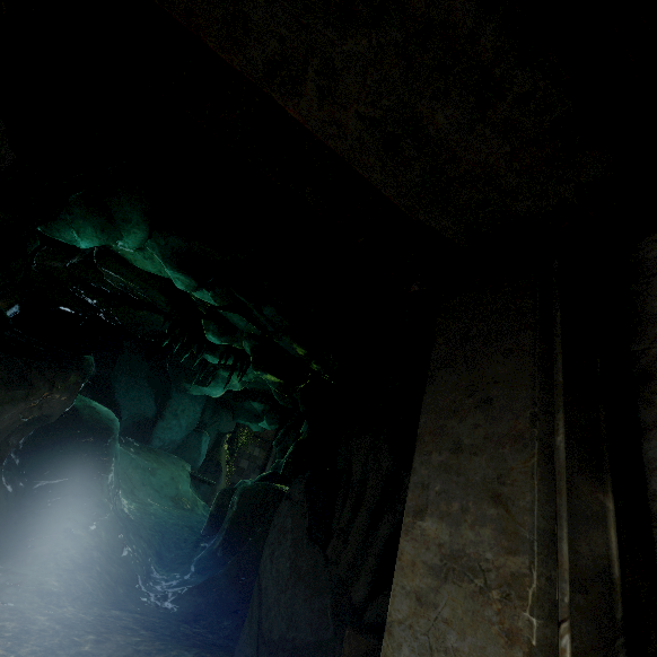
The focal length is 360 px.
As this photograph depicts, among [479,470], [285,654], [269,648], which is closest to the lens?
[479,470]

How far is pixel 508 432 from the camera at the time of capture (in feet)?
3.81

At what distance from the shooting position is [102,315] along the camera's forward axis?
22.3 m

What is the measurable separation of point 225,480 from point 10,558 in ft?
88.0

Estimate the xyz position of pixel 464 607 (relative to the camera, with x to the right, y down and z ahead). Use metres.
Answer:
(0.38, 0.78, 1.00)

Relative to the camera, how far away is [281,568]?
4611 millimetres

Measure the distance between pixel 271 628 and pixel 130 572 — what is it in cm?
616

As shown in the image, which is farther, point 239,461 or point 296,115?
point 239,461

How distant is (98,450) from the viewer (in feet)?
35.7

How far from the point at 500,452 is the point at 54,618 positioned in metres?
7.29

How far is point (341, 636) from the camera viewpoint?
3443 mm

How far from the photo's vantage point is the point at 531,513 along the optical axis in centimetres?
99

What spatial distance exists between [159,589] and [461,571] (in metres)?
10.3

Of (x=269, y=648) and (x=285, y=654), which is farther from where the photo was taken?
(x=269, y=648)

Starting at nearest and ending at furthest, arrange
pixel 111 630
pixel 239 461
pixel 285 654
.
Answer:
pixel 285 654
pixel 111 630
pixel 239 461

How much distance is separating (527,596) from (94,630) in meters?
6.84

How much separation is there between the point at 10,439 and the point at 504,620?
1082 centimetres

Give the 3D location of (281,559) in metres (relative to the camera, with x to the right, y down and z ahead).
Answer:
(-0.63, 3.07, 4.71)

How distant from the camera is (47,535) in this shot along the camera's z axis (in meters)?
7.69

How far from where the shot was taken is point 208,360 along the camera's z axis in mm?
19178

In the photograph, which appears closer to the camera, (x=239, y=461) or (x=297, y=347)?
(x=297, y=347)

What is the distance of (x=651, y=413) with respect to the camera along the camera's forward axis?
1.00 m

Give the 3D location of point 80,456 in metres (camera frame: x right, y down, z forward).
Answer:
(-7.33, 3.82, 10.39)
